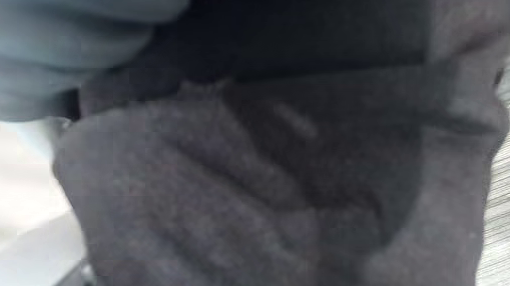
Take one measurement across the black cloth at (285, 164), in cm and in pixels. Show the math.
Actual size ≈ 12.2 cm
Edge pixels: (55, 164), (490, 164)
Size in pixels = 490 - 55 = 435 px
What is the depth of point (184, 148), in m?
0.08
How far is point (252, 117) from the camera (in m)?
0.08
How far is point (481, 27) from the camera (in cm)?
8.6
